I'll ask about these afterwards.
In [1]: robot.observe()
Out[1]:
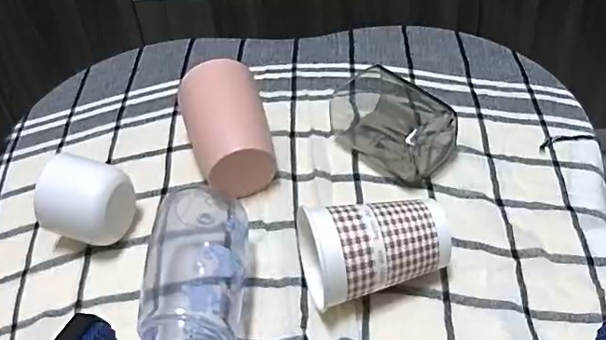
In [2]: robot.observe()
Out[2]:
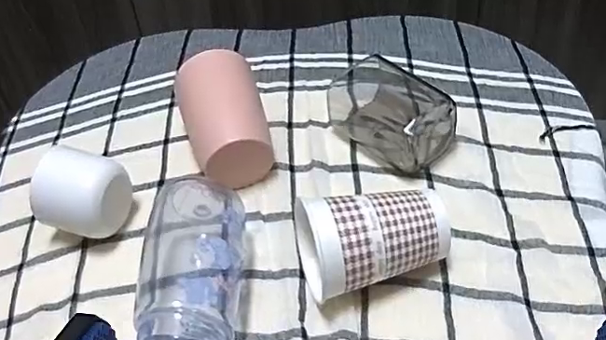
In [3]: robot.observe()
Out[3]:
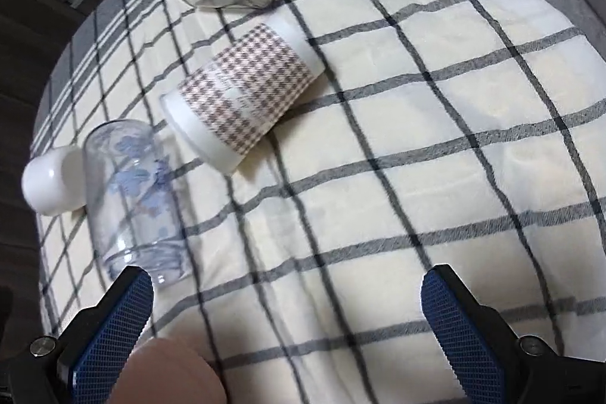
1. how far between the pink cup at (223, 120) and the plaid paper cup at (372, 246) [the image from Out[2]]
The distance of the pink cup at (223, 120) from the plaid paper cup at (372, 246) is about 16.3 centimetres.
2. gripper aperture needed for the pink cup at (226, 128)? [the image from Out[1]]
The pink cup at (226, 128) is roughly 6.7 centimetres across.
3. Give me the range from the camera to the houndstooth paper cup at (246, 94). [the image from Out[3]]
The camera depth at the houndstooth paper cup at (246, 94) is 20.7 centimetres.
